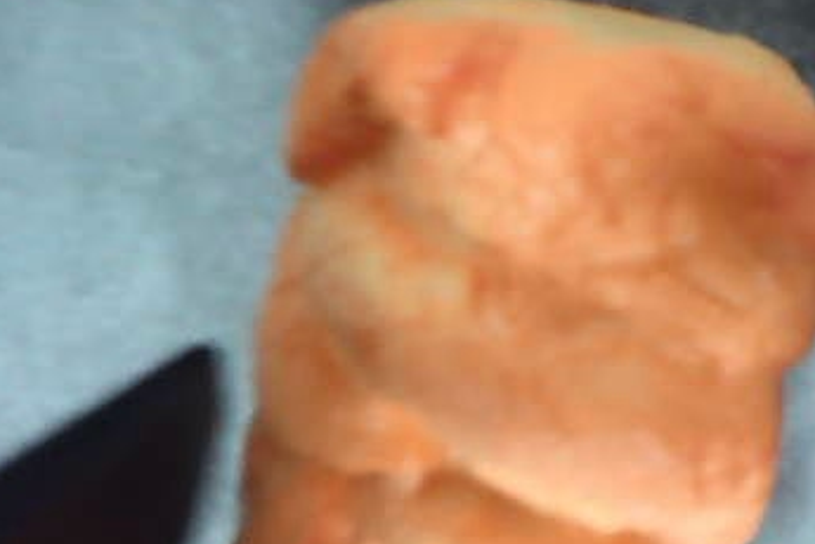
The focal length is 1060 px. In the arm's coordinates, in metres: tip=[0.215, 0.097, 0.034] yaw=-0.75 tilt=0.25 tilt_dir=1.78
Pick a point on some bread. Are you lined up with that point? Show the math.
Bread: pixel (542, 360)
Spot straight below the gripper: (544, 373)
Offset right in the image ≈ 0.006 m
Offset up in the image ≈ 0.018 m
Image right, in the arm's axes = (cos(yaw), sin(yaw)) = (cos(-0.75), sin(-0.75)) = (0.732, -0.682)
Image up, in the arm's axes = (-sin(yaw), cos(yaw)) = (0.682, 0.732)
Move = offset right * image right + offset up * image up = 0.006 * (0.732, -0.682) + 0.018 * (0.682, 0.732) = (0.017, 0.009) m
Target = tip + move = (0.215, 0.097) + (0.017, 0.009) = (0.232, 0.106) m
Length of the move = sqrt(0.017^2 + 0.009^2) = 0.019 m
Lined up (within 0.02 m)? 0.019 < 0.02, so yes
